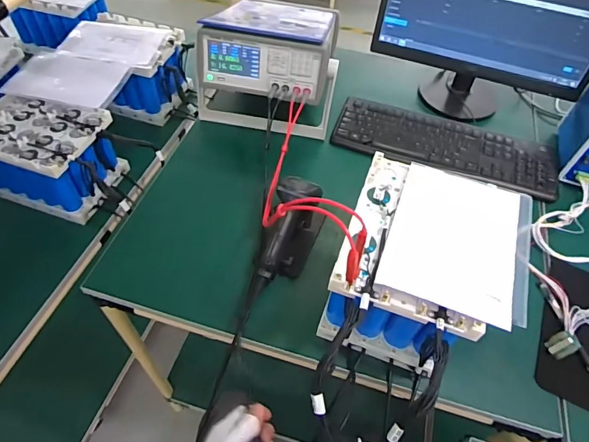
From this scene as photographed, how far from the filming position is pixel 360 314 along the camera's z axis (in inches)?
18.23

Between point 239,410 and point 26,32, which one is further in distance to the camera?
point 26,32

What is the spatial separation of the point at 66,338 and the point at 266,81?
29.44 inches

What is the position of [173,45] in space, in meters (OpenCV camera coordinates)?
(-0.290, -0.421, 0.997)

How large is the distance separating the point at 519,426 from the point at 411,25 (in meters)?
0.756

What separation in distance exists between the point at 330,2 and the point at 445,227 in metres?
2.527

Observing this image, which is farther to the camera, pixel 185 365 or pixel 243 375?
pixel 185 365

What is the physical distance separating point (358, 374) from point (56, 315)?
2.423ft

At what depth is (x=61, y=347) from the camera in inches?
38.20

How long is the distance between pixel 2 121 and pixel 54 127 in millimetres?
101

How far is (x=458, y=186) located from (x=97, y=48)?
2.846ft

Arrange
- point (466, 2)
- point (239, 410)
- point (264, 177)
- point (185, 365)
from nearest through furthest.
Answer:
point (239, 410) → point (264, 177) → point (466, 2) → point (185, 365)

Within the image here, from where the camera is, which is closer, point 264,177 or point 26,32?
point 264,177

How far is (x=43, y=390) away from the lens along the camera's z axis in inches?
36.93

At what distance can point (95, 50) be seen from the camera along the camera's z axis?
968 mm

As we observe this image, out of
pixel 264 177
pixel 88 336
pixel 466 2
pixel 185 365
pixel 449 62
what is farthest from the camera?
pixel 185 365

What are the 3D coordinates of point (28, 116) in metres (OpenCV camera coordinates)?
(-0.529, -0.207, 0.824)

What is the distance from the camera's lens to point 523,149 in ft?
2.750

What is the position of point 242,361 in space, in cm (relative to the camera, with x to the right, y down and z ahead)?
(-12.4, 33.4, 99.0)

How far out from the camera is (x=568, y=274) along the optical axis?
2.239 ft

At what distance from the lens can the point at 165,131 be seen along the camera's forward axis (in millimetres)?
1085

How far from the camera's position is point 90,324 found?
3.343 feet

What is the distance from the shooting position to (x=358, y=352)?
58.8 cm
